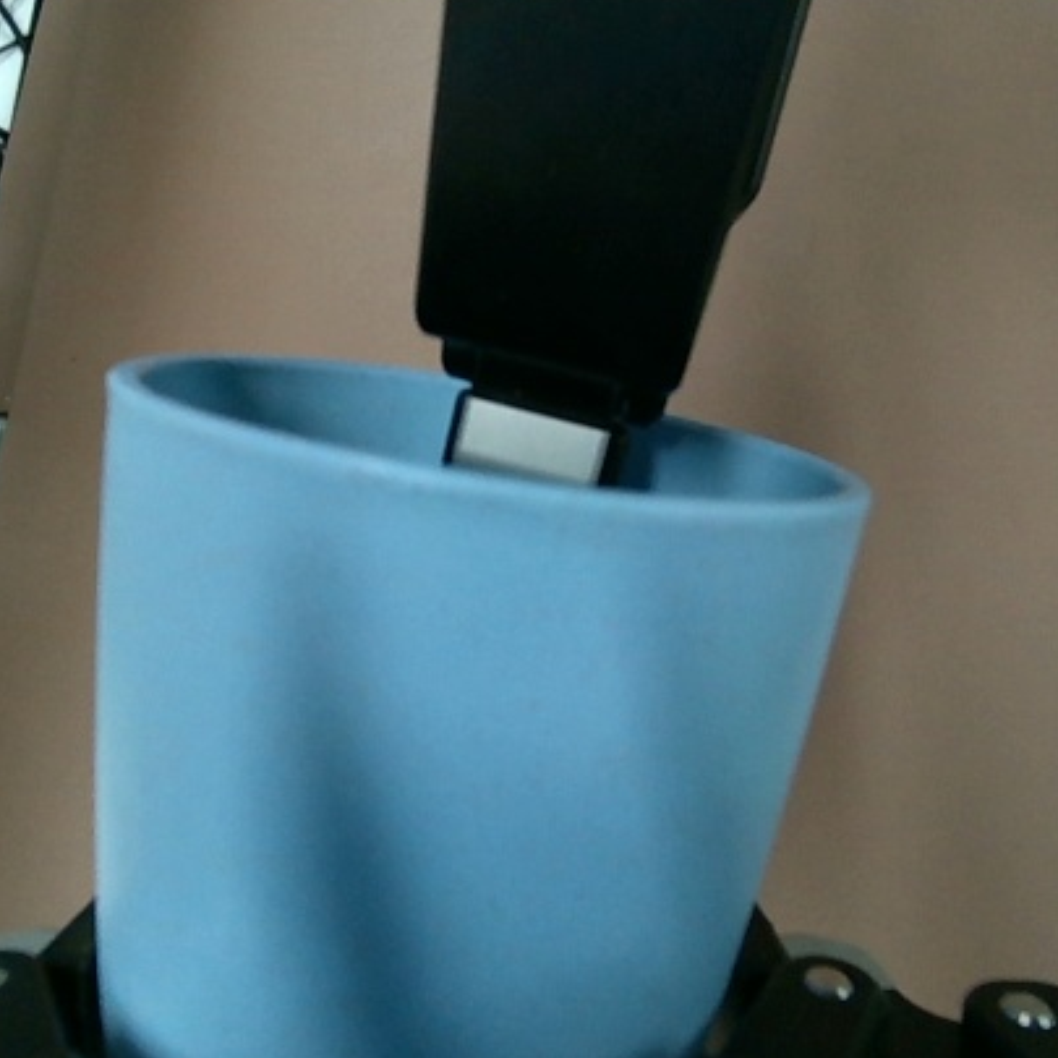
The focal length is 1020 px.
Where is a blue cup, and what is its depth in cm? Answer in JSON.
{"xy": [450, 735], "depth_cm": 8.1}
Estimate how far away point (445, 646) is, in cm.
7.8
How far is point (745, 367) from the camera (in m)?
0.583
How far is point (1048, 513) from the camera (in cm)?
54.1
